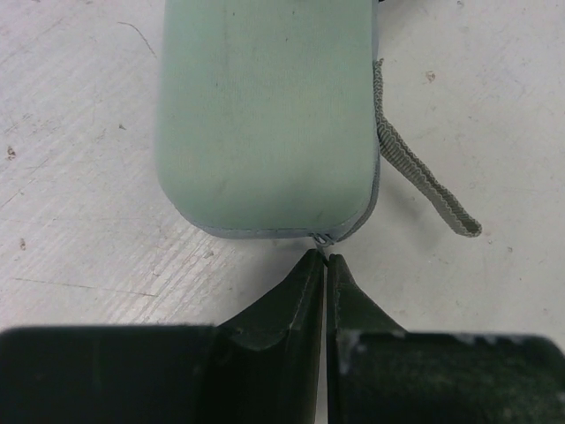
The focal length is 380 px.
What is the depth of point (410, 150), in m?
0.17
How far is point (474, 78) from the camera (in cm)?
18.5
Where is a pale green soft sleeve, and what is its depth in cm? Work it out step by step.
Pixel: (267, 149)
Endpoints: (158, 118), (373, 118)
Apparent span = 373 − 158 = 215 px
Real span ≈ 6.1 cm
Distance = focal length × real span ÷ apparent span = 380 × 6.1 ÷ 215 = 10.8 cm
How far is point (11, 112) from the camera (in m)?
0.14
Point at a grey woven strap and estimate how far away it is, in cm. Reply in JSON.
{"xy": [396, 152], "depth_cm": 14.7}
